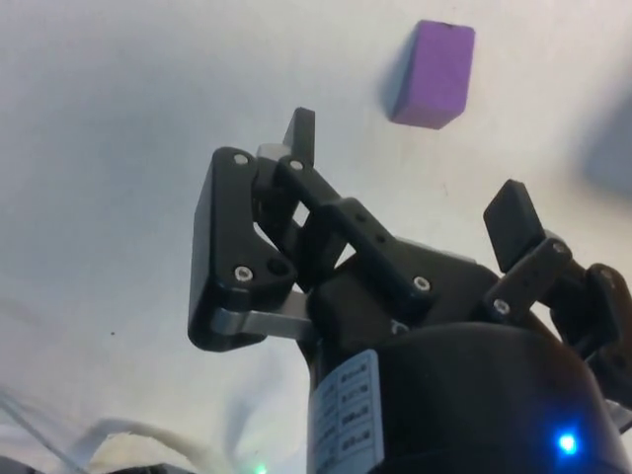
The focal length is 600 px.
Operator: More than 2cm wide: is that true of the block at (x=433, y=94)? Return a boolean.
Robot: true
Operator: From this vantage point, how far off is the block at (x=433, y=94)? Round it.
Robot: 30cm
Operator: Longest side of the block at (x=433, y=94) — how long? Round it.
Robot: 5cm
